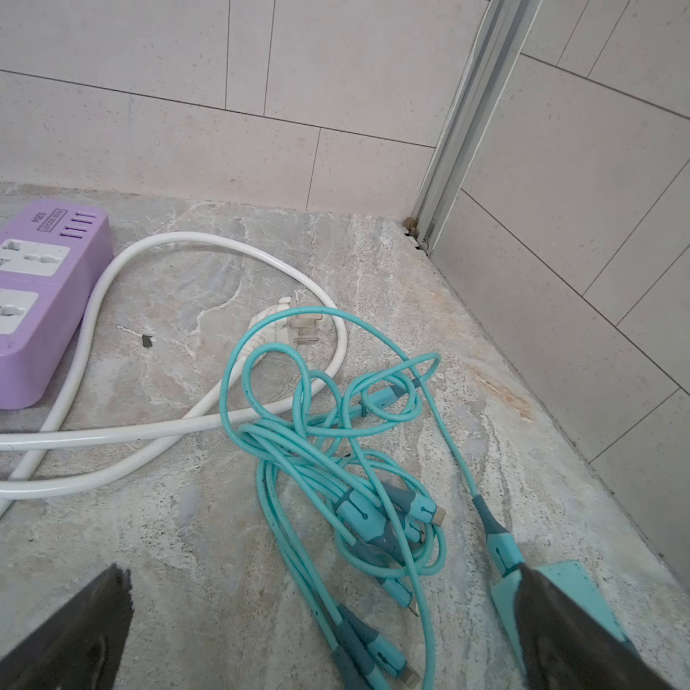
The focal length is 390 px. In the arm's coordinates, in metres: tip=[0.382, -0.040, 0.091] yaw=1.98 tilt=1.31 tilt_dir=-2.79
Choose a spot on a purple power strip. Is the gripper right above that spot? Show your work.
Purple power strip: pixel (5, 311)
Going straight down, the gripper lands at: (271, 680)
Error right in the image ≈ -0.145 m
Error up in the image ≈ 0.124 m
Image right, in the arm's axes = (cos(yaw), sin(yaw)) = (cos(1.98), sin(1.98)) = (-0.398, 0.917)
Image up, in the arm's axes = (-sin(yaw), cos(yaw)) = (-0.917, -0.398)
Move = error right × image right + error up × image up = -0.145 × (-0.398, 0.917) + 0.124 × (-0.917, -0.398) = (-0.056, -0.182) m
Target = tip + move = (0.382, -0.040) + (-0.056, -0.182) = (0.326, -0.222) m
Length of the move = √((-0.056)² + (-0.182)²) = 0.190 m
Lined up (within 0.02 m)? 0.190 ≥ 0.02, so no
